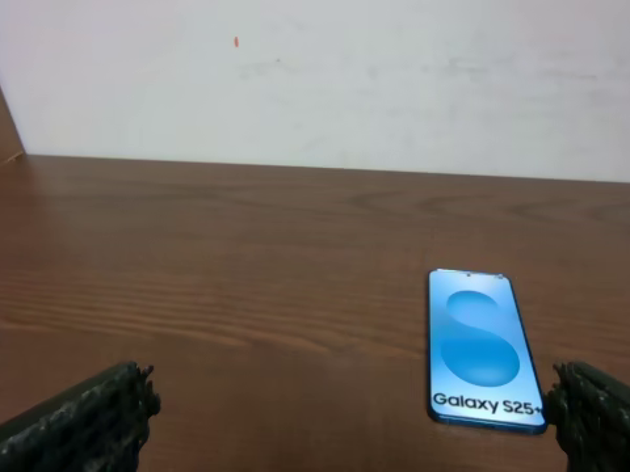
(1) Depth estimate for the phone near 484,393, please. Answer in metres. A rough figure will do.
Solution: 0.28 m
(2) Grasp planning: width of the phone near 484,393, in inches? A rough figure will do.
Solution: 3 in
